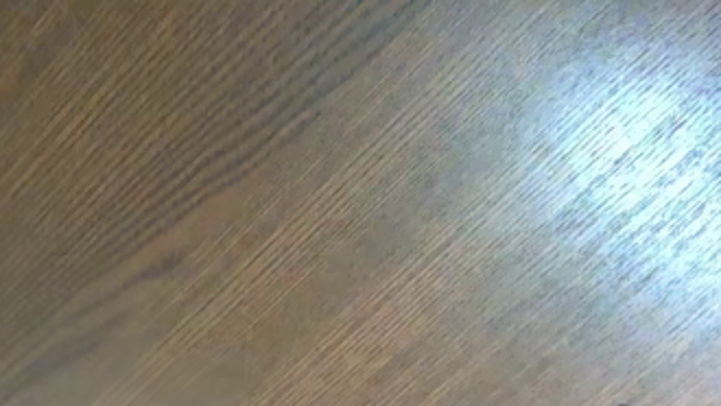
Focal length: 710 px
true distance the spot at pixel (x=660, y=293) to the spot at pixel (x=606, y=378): 4.5 cm
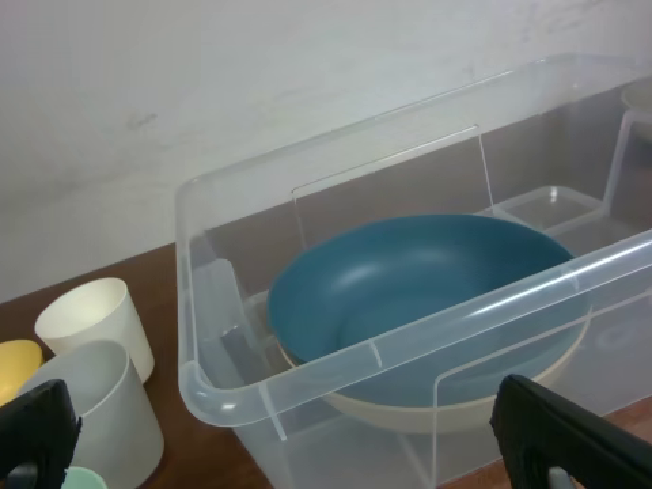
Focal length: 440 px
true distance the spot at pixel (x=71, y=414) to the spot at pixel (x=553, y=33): 75.1 cm
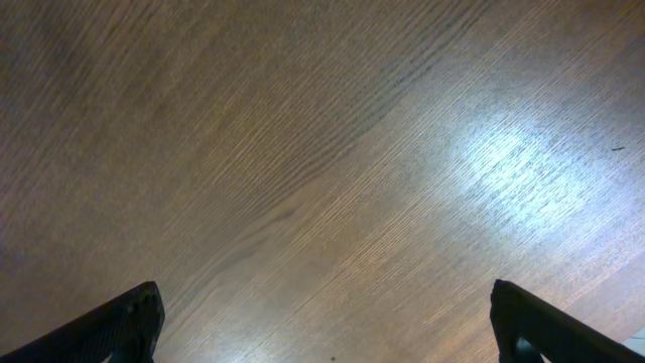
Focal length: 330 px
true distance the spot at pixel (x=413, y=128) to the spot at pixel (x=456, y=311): 19.5 cm
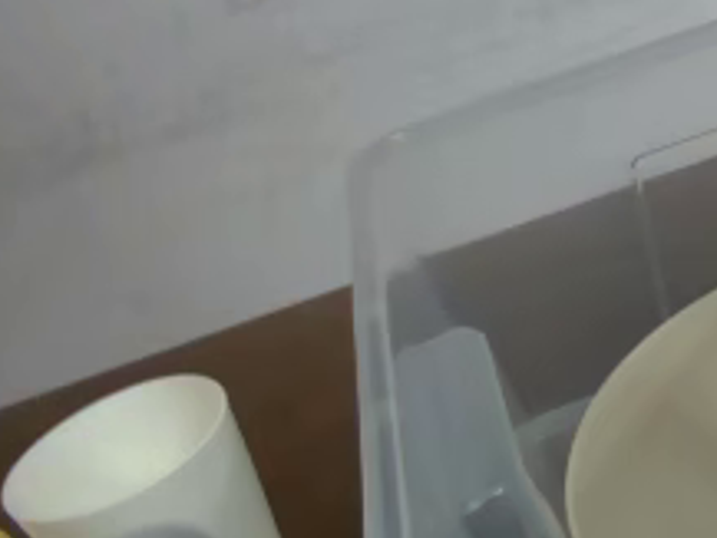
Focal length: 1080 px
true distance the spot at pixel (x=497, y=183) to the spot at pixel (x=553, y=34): 21.9 cm
